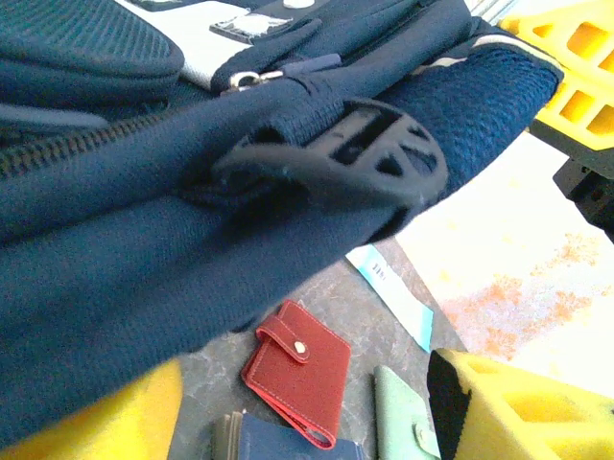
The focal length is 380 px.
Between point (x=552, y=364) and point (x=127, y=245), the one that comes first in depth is point (x=127, y=245).
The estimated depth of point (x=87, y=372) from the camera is 0.062 meters.
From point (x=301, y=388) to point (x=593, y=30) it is 0.252 meters.
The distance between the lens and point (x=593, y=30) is 0.132 meters.
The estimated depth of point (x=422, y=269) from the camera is 0.715 meters.
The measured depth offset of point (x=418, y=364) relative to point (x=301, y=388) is 0.187 meters.
